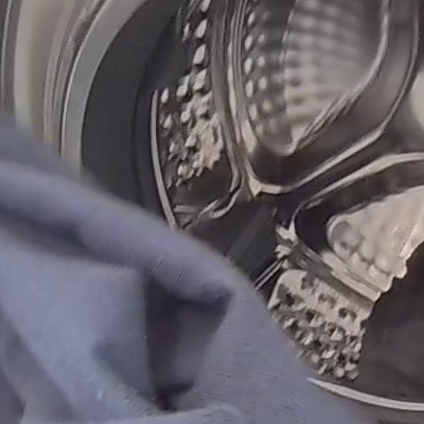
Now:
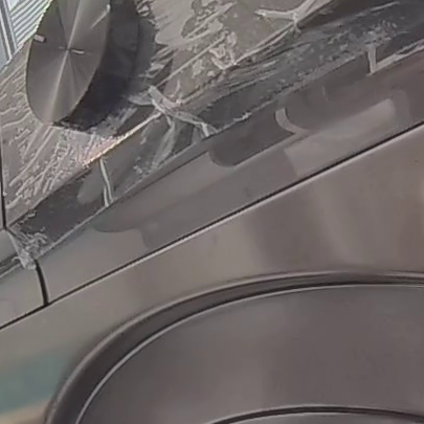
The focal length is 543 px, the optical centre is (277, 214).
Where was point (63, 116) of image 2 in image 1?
out of view
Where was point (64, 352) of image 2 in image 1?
out of view
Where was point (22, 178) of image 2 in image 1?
out of view
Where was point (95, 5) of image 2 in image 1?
out of view
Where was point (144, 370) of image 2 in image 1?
out of view
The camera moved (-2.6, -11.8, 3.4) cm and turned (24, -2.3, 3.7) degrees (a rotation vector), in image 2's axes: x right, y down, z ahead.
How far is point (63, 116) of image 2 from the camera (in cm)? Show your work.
Same point in image 1: out of view, so can't triangulate
Estimated depth ≈ 18.7 cm
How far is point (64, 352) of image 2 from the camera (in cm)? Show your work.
Same point in image 1: out of view, so can't triangulate
Estimated depth ≈ 23.8 cm
